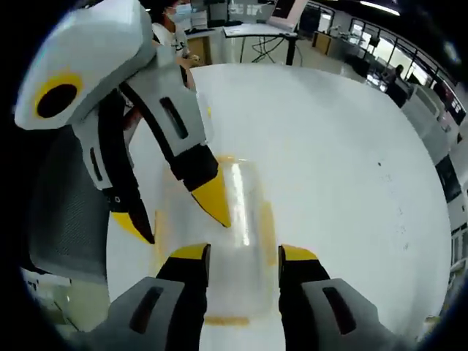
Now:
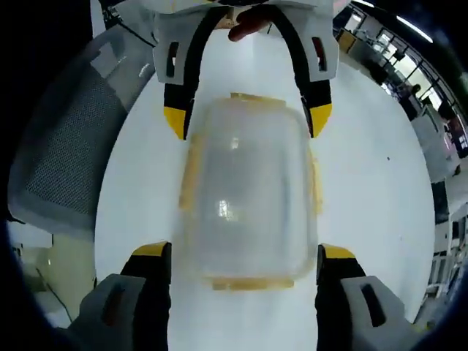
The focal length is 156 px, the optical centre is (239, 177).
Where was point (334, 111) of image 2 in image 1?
[308, 134]
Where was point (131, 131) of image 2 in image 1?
hidden
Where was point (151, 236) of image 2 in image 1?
hidden
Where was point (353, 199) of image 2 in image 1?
[336, 226]
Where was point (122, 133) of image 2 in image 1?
hidden
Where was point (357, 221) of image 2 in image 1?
[344, 247]
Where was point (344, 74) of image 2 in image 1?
[319, 84]
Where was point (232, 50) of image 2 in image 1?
[200, 93]
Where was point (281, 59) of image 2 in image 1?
[249, 90]
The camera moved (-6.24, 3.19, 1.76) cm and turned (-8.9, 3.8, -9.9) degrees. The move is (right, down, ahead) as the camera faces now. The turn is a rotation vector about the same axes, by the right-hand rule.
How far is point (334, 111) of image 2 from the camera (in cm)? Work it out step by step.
Same point in image 1: (308, 134)
Lens distortion: too large to triangulate
Estimated depth: about 26.7 cm
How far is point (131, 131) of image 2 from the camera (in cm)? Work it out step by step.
Same point in image 1: hidden, so can't triangulate
Estimated depth: about 20.0 cm
